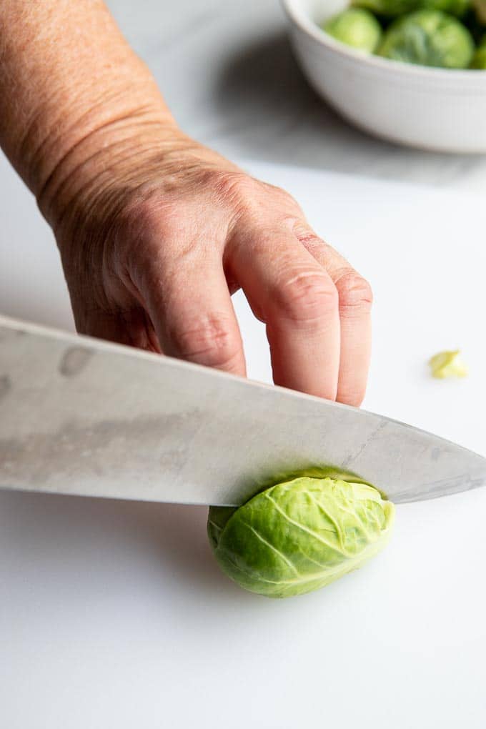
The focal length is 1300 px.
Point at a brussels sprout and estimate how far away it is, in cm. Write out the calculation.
Location: (299, 534)
Opposite edges: (215, 553), (393, 514)
Size in pixels = √((393 - 215)² + (553 - 514)²) = 182 px
Real size ≈ 4.3 cm
Distance from the camera = focal length · real size / size in pixels = 1300 · 4.3 / 182 = 30.7 cm
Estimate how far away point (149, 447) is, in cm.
29.1
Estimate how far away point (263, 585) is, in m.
0.309
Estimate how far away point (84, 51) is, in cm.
37.0
